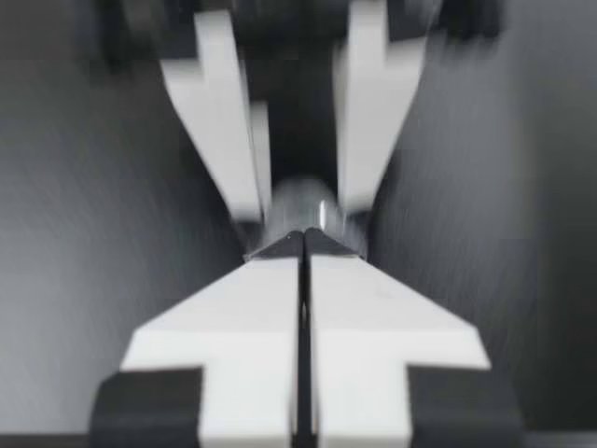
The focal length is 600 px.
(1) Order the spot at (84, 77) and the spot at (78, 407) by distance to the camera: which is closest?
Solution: The spot at (78, 407) is closest.
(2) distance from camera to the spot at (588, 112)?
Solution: 284 millimeters or so.
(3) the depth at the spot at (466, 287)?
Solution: Maybe 252 millimeters.
